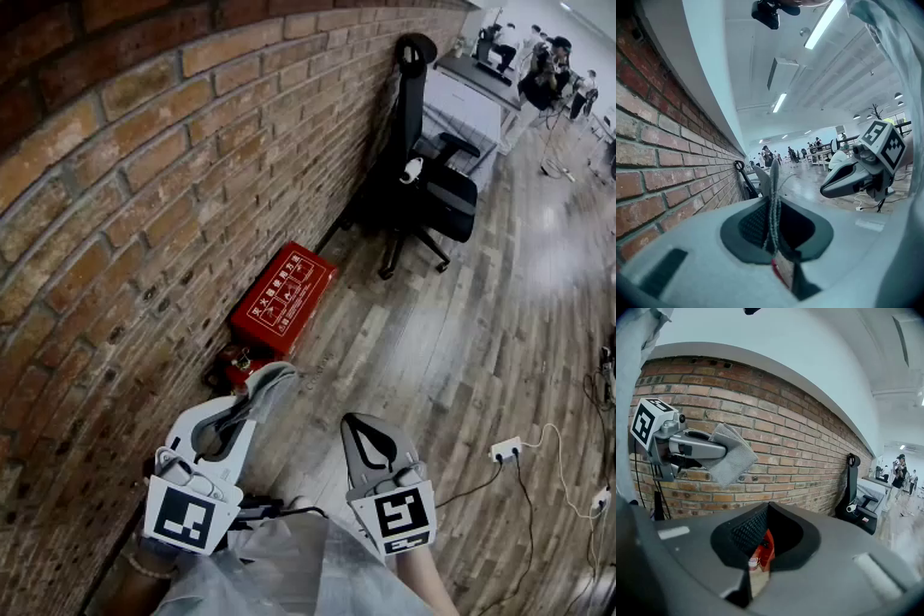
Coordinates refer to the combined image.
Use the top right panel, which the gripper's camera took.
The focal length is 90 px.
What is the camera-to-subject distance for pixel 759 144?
16.657ft

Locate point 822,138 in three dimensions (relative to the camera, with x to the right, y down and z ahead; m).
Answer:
(3.084, -0.899, 4.903)

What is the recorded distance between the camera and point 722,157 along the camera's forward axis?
83.8 centimetres

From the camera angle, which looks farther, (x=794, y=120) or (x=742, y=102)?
(x=794, y=120)

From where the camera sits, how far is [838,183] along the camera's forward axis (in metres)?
0.157

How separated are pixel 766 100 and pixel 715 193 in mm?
3521

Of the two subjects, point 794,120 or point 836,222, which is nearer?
point 836,222

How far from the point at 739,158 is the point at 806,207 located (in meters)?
2.156

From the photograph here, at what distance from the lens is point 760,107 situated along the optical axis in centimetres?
319.0

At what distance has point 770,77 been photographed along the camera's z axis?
1.912 metres

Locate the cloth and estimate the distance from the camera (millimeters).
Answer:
(773,210), 80 millimeters

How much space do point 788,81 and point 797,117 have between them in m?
2.636

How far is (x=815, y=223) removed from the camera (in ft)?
0.159

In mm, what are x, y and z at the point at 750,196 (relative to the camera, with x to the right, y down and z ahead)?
(-311, 679, 1359)

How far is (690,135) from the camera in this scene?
35.3cm

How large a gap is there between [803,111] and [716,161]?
196.91 inches

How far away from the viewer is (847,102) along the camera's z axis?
12.901 feet

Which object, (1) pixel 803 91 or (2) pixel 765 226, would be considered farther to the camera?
(1) pixel 803 91
